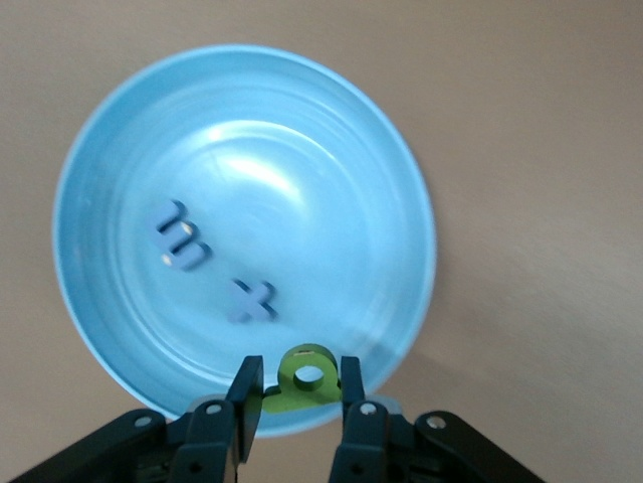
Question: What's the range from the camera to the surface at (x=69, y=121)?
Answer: 22.5 cm.

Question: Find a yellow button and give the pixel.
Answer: I can't tell, because I don't see any yellow button.

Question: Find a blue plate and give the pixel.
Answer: (x=111, y=152)

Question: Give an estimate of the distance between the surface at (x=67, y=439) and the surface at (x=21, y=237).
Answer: 13.2 cm.

